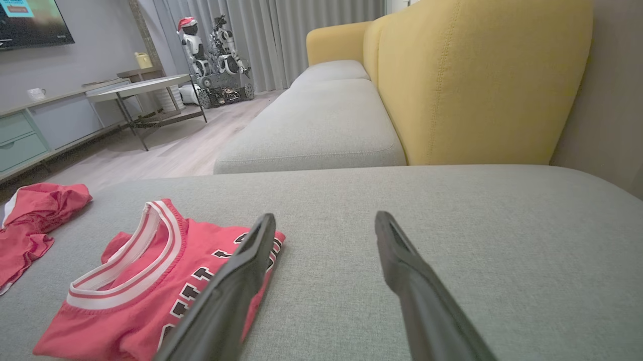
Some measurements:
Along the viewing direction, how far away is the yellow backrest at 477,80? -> 0.481 m
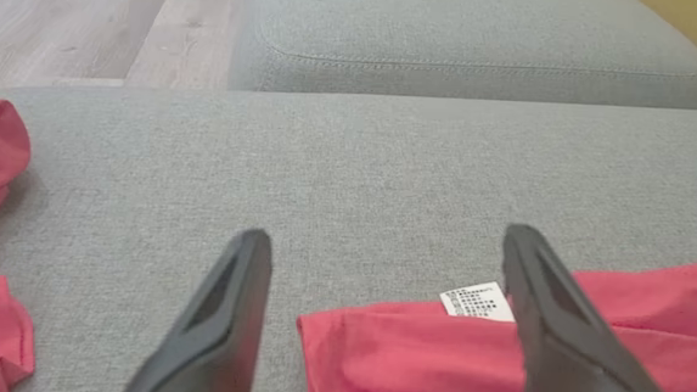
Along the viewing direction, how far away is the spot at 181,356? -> 0.077 m
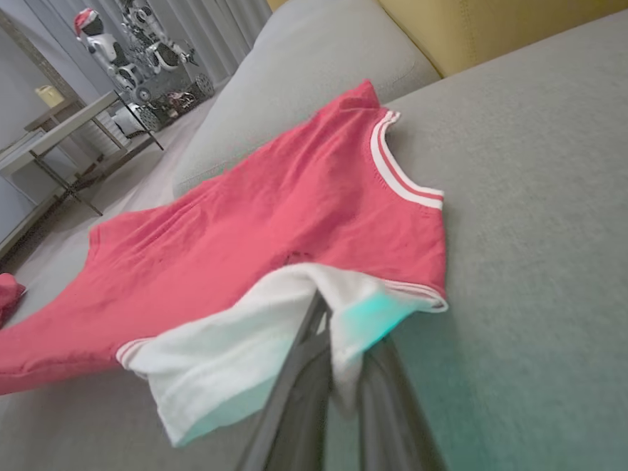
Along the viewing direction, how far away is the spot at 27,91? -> 3.011 m
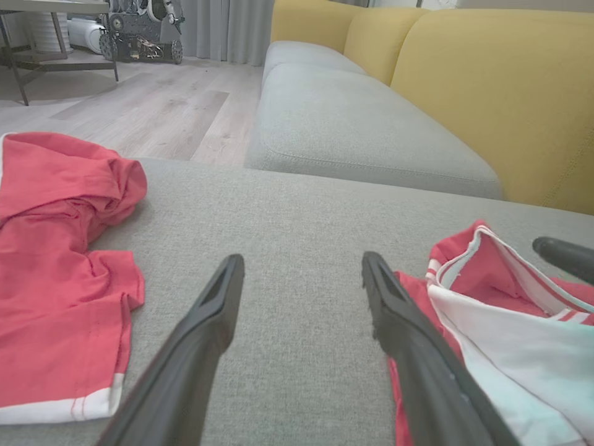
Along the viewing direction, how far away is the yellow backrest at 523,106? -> 0.685 m
